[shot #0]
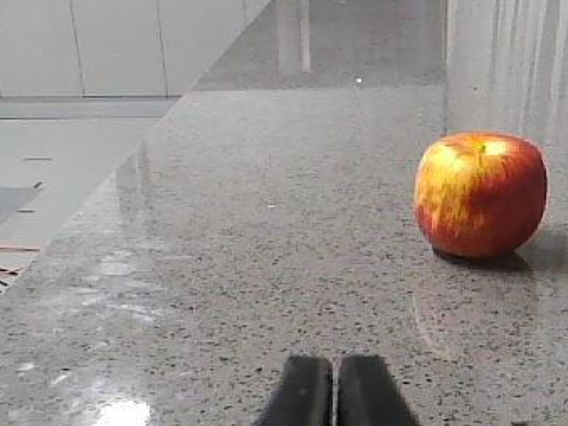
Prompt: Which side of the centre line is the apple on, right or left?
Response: Right.

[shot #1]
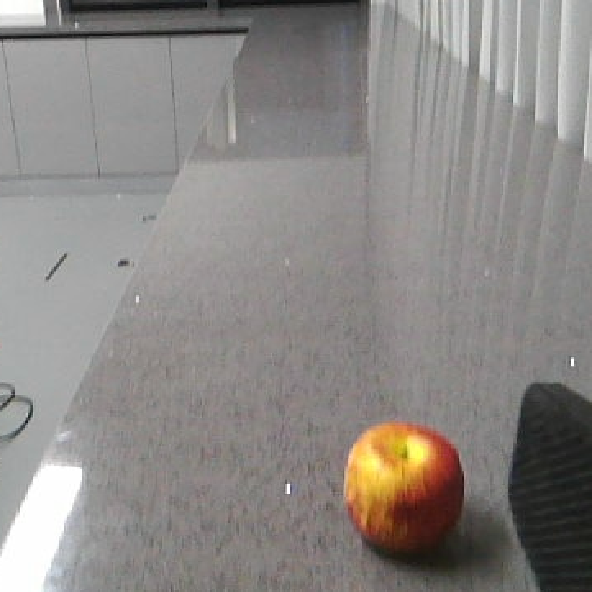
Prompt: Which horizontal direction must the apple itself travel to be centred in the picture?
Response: Left.

